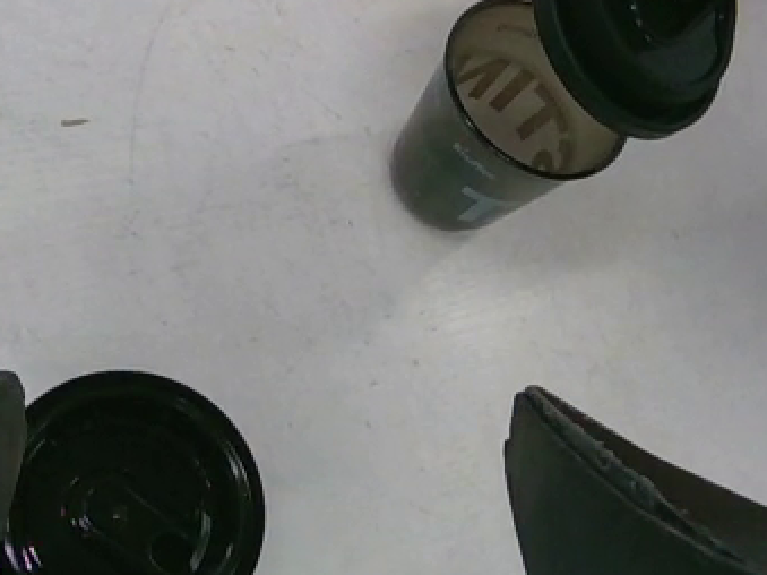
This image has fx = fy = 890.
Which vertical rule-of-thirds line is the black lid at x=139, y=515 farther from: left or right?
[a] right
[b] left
a
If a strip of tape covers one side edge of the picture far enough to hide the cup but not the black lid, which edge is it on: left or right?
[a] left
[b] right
b
